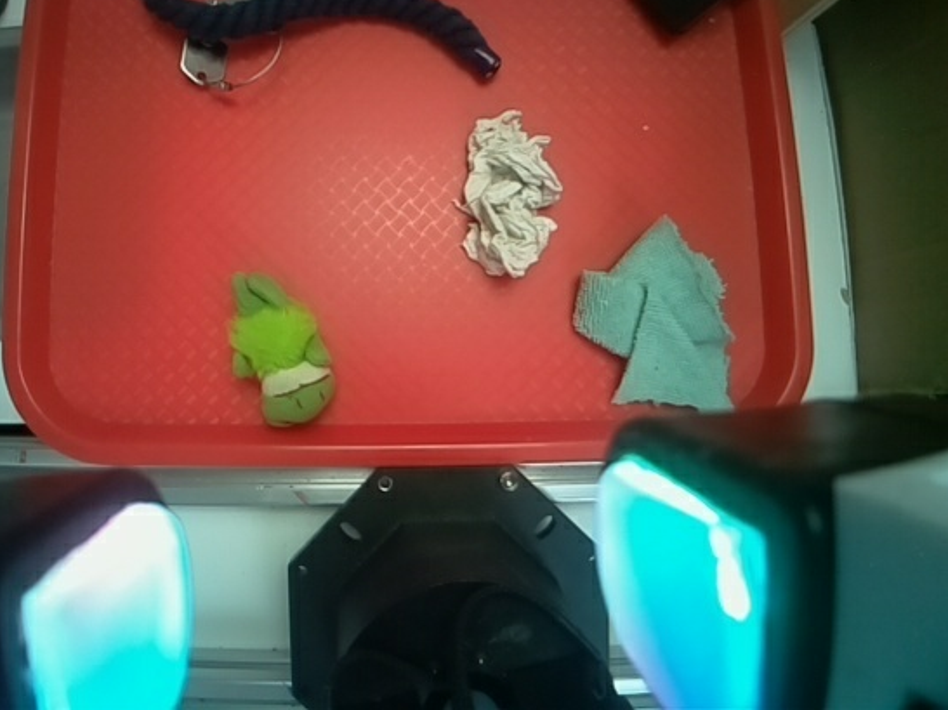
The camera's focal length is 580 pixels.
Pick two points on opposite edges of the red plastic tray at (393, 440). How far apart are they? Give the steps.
Real size ≈ 40.6 cm
Opposite edges: (11, 186), (796, 173)
Size in the image = √((796 − 11)² + (186 − 173)²) = 785 px
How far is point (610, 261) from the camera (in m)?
0.29
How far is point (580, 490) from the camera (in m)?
0.28
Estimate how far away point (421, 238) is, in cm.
29.2
